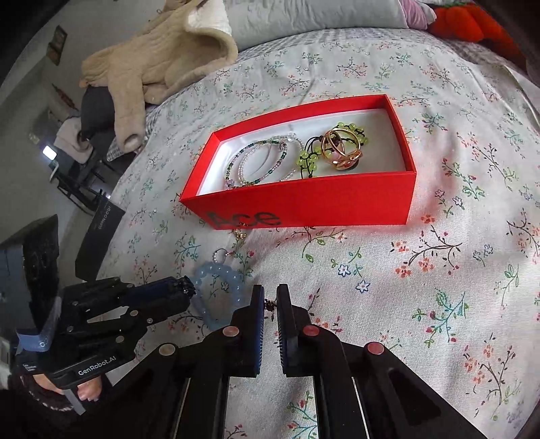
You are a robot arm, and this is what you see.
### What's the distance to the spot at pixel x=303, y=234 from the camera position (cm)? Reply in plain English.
Seen from the camera, the spot at pixel x=303, y=234 lies at a depth of 16.2 cm.

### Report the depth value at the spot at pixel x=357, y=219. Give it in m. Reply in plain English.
The spot at pixel x=357, y=219 appears at a camera distance of 0.140 m.

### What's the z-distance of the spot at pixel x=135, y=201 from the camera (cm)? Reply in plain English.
The camera sees the spot at pixel x=135, y=201 at a depth of 33.9 cm.

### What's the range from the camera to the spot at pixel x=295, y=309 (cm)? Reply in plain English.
From the lens, the spot at pixel x=295, y=309 is about 9.7 cm away.

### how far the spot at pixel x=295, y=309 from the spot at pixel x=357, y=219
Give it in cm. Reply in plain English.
Taking depth into account, the spot at pixel x=295, y=309 and the spot at pixel x=357, y=219 are 8.1 cm apart.

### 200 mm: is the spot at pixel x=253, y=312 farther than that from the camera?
No.

